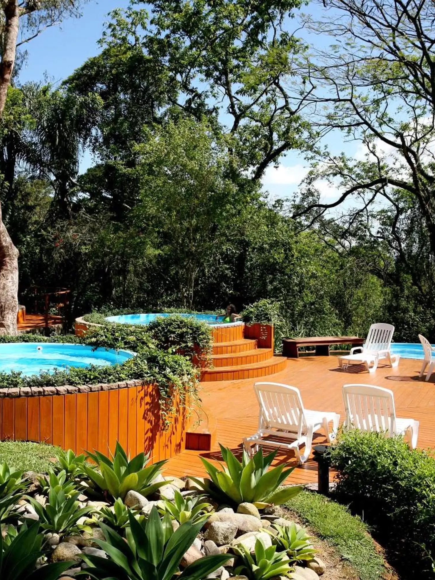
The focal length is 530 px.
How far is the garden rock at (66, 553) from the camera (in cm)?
278.5
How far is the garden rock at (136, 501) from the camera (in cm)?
341.4
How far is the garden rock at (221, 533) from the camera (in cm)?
298.8
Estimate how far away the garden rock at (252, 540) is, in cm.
294.7
